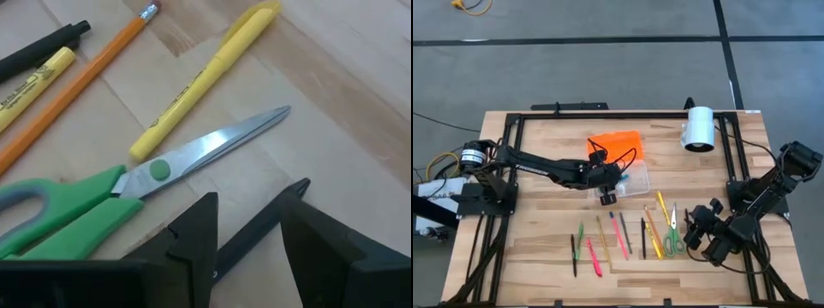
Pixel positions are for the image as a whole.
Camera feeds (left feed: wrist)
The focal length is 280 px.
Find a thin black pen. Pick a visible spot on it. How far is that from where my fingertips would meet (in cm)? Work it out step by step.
Where the fingertips would meet: at (250, 203), depth ~ 10.9 cm
Thin black pen: at (257, 229), depth ~ 13.5 cm
Ahead = object depth - fingertip depth = 13.5 - 10.9 = 2.6 cm
Right of the fingertips ~ 0.6 cm
Down from the fingertips ~ 1.7 cm
Total distance = sqrt(ahead**2 + right**2 + down**2) = sqrt(2.6**2 + 0.6**2 + 1.7**2) = 3.2 cm
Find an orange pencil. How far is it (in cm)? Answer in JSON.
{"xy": [60, 94], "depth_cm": 15.9}
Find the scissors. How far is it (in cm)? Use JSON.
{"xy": [60, 214], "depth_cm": 12.8}
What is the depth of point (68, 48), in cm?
17.4
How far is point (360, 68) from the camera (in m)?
0.176
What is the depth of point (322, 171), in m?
0.149
